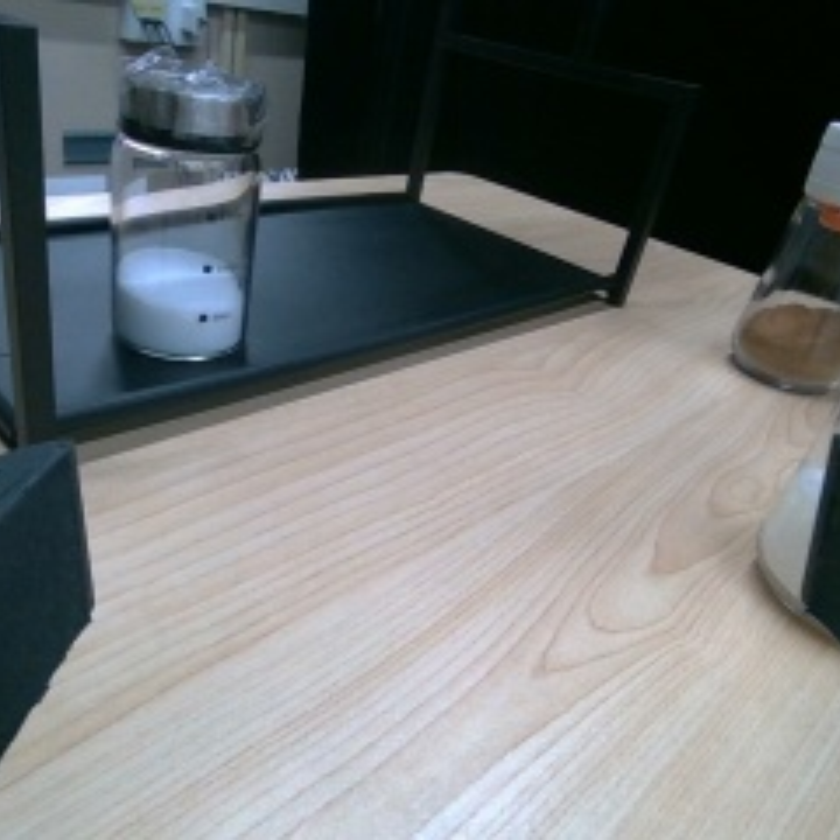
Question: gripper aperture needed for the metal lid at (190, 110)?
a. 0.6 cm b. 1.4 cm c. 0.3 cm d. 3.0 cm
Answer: d

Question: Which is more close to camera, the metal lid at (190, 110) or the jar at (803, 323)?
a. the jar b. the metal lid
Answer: b

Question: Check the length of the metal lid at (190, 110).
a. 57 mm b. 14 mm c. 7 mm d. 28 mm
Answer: a

